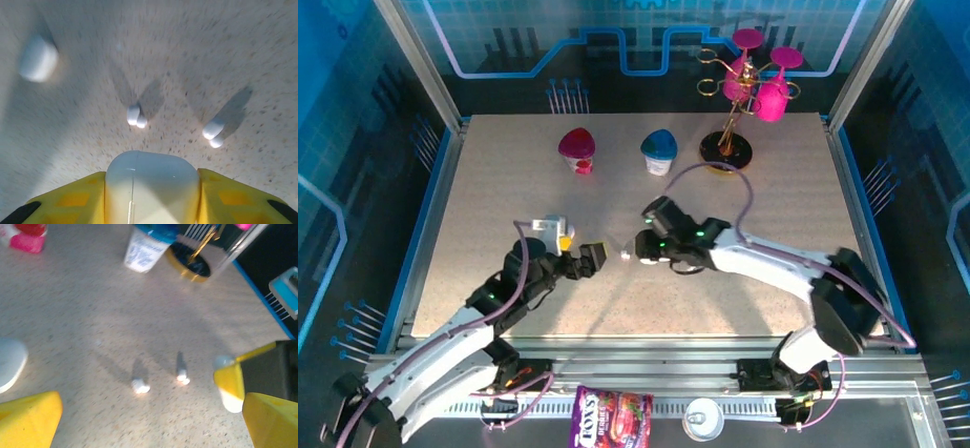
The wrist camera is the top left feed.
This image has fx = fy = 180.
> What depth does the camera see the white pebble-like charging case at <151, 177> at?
The depth of the white pebble-like charging case at <151, 177> is 7.5 cm.
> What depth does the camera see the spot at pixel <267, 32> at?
The depth of the spot at pixel <267, 32> is 16.5 cm.
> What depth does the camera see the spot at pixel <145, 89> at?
The depth of the spot at pixel <145, 89> is 20.5 cm.
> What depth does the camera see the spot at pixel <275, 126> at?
The depth of the spot at pixel <275, 126> is 16.0 cm.
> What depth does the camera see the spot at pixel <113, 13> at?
The depth of the spot at pixel <113, 13> is 22.4 cm.
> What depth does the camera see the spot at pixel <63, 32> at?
The depth of the spot at pixel <63, 32> is 25.2 cm.
